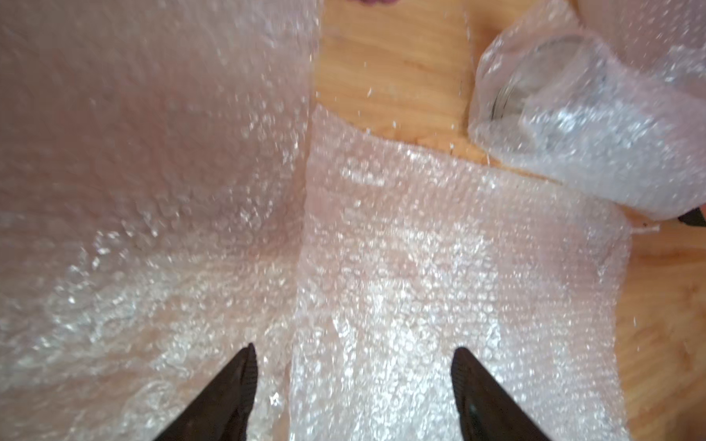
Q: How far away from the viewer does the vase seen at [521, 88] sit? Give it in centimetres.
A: 21.6 centimeters
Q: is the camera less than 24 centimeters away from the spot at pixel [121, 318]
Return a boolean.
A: true
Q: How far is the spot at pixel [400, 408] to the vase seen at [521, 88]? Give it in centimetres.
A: 26.4 centimeters
